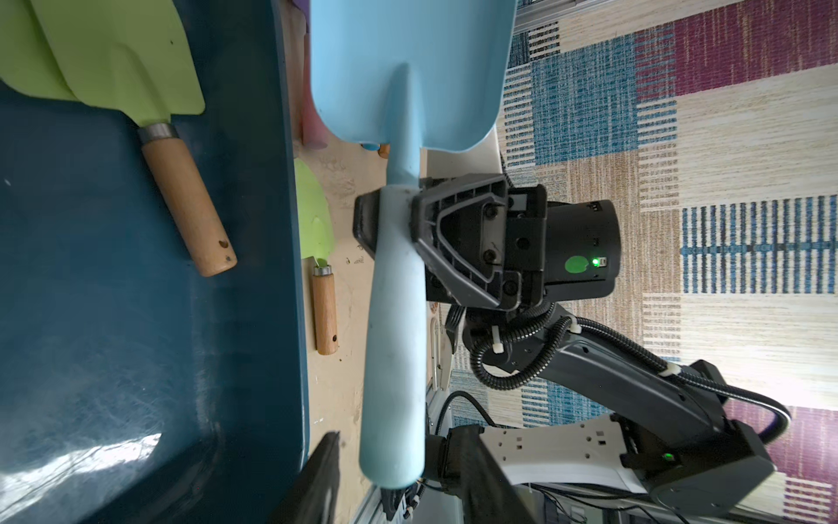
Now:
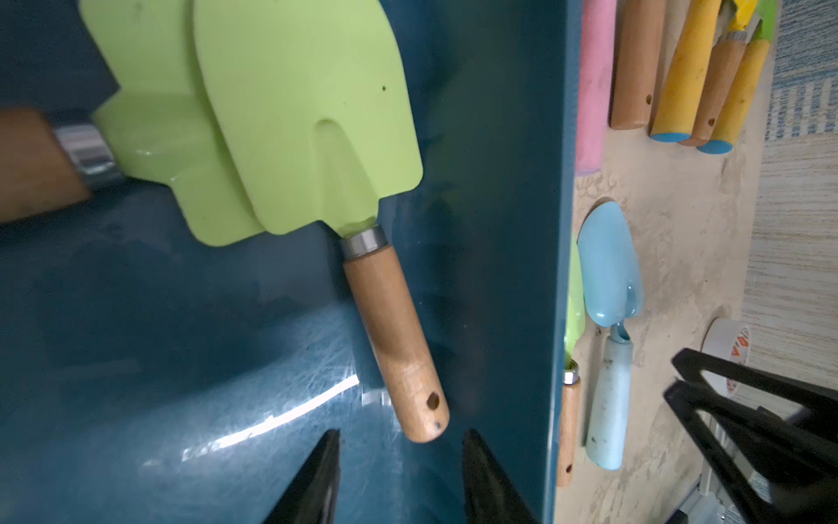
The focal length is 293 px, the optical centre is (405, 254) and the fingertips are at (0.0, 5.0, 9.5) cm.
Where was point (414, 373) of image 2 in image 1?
[206, 221]
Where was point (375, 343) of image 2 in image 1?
[171, 202]
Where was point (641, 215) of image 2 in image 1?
[361, 189]
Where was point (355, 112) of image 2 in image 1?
[149, 50]
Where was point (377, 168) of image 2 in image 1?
[166, 89]
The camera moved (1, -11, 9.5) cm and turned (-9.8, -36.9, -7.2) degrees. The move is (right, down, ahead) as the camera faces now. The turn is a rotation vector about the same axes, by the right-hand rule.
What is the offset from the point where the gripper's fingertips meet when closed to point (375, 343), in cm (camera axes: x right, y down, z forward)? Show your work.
In image 1: (171, 202)
Lens distortion: small
With the camera's turn undone = (171, 202) rotated by (9.8, 36.9, 7.2) degrees = (401, 151)
Parallax in y = 151 - 343 = -192 px
Pixels from centre = 151 - 254 = -103 px
Depth = (focal length × move down - pixels from centre × move ahead) / parallax = (293 × (-11) - (-103) × 9.5) / (-192) = (-3223 - (-978.5)) / (-192) = -2244.5 / (-192) = 11.7 cm
Right of the camera ≈ -1.2 cm
Down from the camera ≈ 3.3 cm
From the fingertips = (right, down, depth) - fingertips = (-1.2, 3.3, 11.7) - (0.0, 5.0, 9.5) = (-1.2, -1.7, 2.2) cm
Between the fingers? no
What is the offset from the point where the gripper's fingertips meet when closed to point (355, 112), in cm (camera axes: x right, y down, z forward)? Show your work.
In image 1: (149, 50)
Lens distortion: small, but non-square pixels can throw off triangulation
Depth by eye ≈ 10.8 cm
Right of the camera ≈ -1.8 cm
Down from the camera ≈ -4.9 cm
From the fingertips = (right, down, depth) - fingertips = (-1.8, -4.9, 10.8) - (0.0, 5.0, 9.5) = (-1.8, -9.9, 1.3) cm
Between the fingers? no
